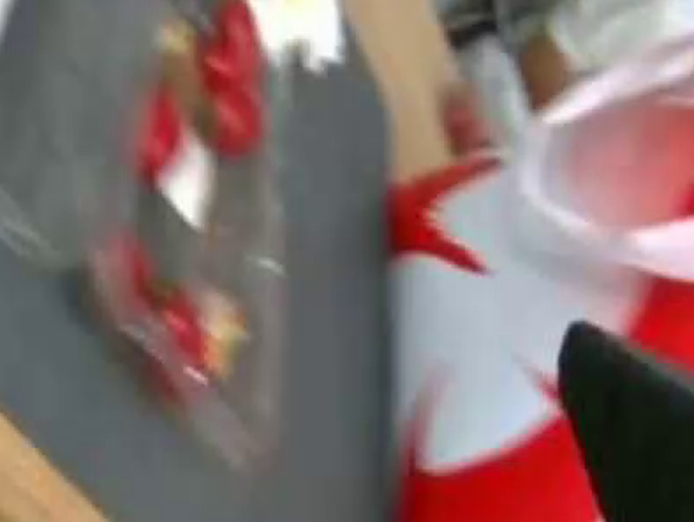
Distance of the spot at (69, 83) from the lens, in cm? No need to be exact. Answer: 30 cm
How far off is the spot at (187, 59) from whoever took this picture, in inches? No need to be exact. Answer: 14 in
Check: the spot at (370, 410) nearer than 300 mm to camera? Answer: no
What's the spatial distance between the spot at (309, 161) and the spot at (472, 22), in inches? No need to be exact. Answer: 87 in
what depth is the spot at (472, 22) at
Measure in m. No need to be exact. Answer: 2.65 m
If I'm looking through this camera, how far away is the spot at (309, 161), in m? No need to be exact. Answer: 0.52 m
